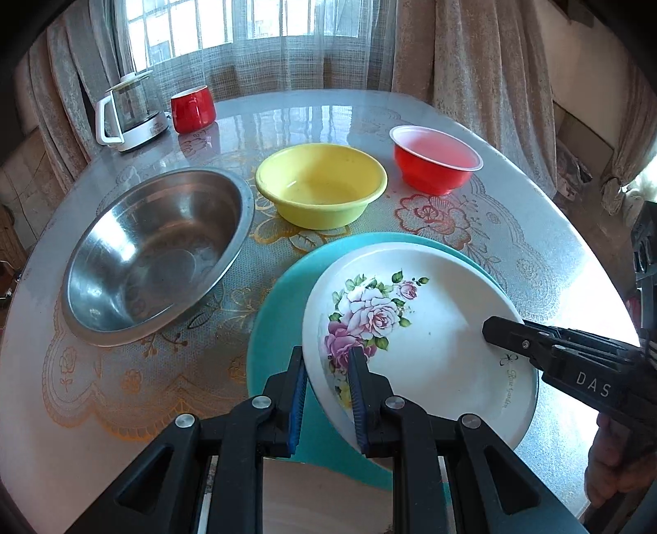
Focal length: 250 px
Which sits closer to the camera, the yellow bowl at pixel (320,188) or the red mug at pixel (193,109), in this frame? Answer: yellow bowl
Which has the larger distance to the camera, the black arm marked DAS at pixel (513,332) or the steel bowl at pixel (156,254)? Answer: steel bowl
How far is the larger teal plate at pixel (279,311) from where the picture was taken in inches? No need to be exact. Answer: 6
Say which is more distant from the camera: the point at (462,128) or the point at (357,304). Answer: point at (462,128)
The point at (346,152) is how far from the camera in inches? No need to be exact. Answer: 9
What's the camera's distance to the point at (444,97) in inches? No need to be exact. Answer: 25
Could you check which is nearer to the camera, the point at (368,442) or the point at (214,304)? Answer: point at (368,442)
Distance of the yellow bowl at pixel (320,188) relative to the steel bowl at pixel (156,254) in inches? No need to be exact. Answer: 7
